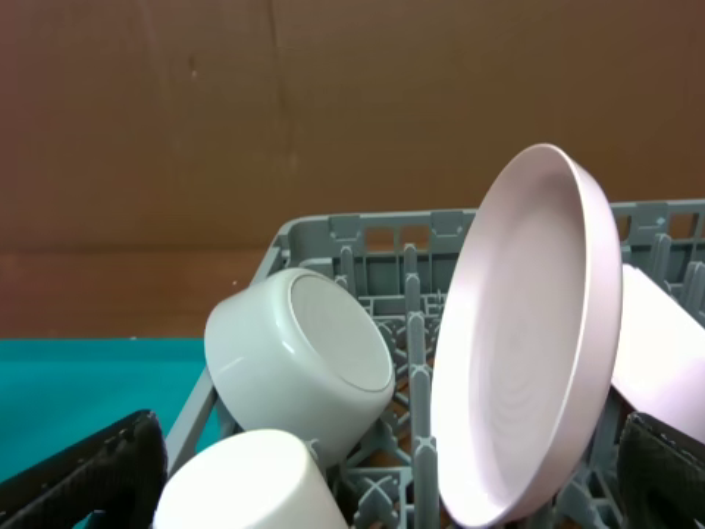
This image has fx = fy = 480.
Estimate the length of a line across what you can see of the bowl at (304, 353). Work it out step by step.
Physical size: about 10.4 cm
Edge pixels: (223, 301), (372, 423)
Apparent size = sqrt((372 - 223)^2 + (423 - 301)^2) = 193 px
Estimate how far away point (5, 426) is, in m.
0.352
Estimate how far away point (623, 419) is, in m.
0.257
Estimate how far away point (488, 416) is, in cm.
27.5
